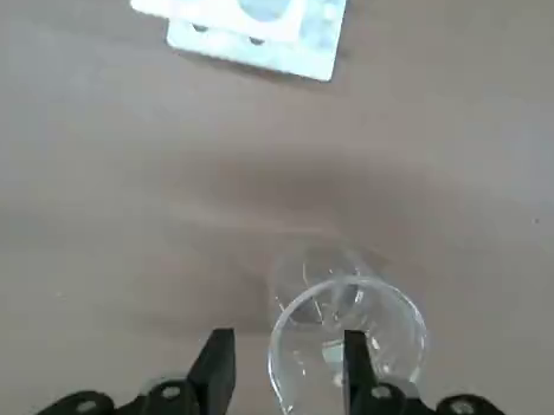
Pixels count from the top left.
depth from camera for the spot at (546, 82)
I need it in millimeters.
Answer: 304 millimeters
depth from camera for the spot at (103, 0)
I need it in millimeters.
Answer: 280 millimeters
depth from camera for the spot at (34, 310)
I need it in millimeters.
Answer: 308 millimeters
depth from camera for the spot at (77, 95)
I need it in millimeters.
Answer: 288 millimeters
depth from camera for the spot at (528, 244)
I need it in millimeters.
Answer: 322 millimeters
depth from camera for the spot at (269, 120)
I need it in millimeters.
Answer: 297 millimeters
